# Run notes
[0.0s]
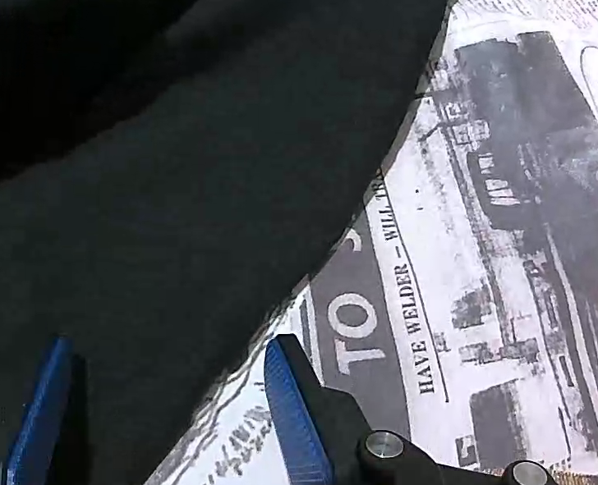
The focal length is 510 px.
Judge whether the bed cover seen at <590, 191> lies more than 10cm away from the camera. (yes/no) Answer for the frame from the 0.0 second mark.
Yes

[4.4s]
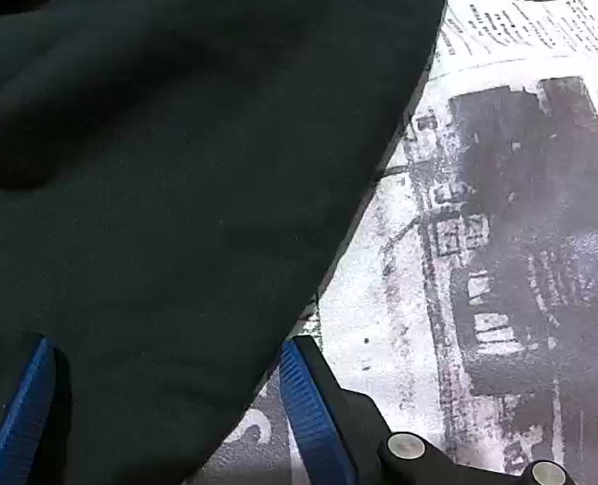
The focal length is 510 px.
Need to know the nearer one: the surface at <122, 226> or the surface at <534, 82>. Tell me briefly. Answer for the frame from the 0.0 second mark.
Looks like the surface at <122, 226>.

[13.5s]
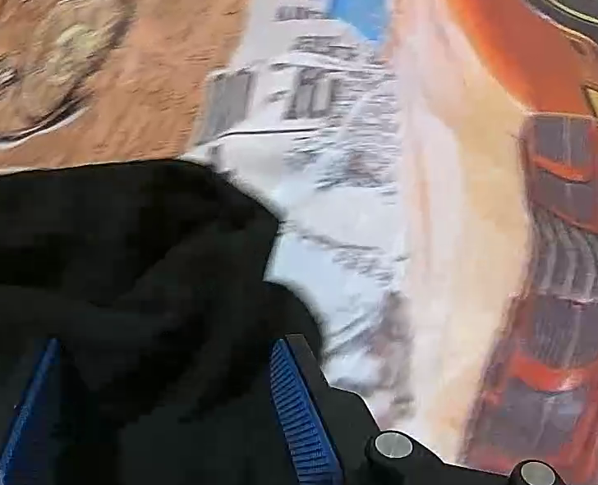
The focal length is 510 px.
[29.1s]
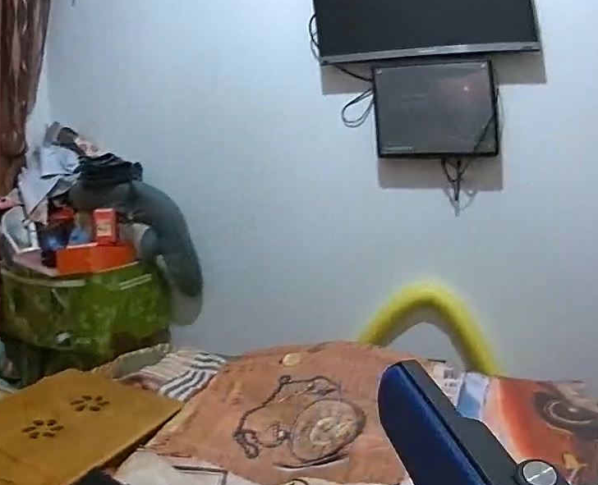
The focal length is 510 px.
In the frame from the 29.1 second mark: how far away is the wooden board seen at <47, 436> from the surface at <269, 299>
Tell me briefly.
About 112.0cm apart.

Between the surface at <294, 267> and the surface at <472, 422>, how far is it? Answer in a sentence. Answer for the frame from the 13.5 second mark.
It's about 8.5cm.

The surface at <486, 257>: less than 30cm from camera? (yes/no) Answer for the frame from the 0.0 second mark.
Yes

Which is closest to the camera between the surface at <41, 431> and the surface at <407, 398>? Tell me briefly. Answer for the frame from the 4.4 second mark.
The surface at <41, 431>, I think.

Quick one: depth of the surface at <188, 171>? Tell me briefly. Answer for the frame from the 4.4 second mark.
Estimated at 12.9cm.

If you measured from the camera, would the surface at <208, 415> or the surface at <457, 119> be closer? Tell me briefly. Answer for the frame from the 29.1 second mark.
Going with the surface at <208, 415>.

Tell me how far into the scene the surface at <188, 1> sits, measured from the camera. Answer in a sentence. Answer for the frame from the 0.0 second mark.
That's 16.9cm.

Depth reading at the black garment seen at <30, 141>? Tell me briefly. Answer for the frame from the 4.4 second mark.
About 12.0cm from the camera.

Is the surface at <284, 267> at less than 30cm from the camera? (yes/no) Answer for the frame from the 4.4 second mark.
Yes

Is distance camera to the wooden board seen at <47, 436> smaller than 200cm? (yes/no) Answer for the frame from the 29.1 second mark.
Yes

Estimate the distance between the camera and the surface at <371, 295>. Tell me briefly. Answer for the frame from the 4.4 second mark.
Approximately 13.0cm.

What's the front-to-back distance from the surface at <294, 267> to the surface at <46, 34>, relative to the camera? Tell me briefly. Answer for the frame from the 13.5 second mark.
Something like 20.0cm.

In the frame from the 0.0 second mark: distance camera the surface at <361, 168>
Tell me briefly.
Roughly 16.2cm from the viewpoint.

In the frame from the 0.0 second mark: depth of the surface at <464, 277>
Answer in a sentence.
That's 16.4cm.

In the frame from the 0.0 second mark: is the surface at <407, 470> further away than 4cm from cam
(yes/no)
Yes

